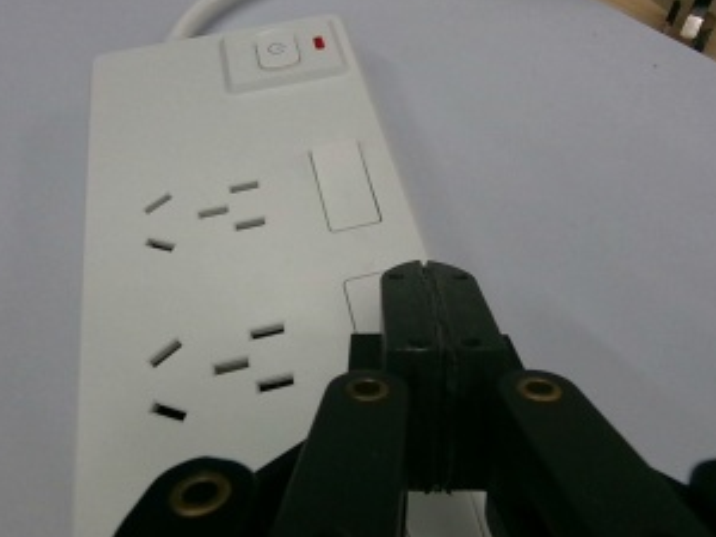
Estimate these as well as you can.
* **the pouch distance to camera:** Not found.
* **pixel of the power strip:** x=220, y=282
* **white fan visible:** No.
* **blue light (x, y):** Blue light not visible.
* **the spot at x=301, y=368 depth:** 4.5 in.
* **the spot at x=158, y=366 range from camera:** 4.6 in.
